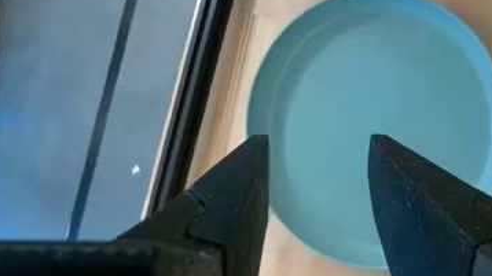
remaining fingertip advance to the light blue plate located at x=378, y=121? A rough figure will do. about 185 millimeters
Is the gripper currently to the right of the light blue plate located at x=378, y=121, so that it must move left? no
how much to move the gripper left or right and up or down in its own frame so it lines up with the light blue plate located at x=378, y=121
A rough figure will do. 55 millimeters to the right, 79 millimeters down
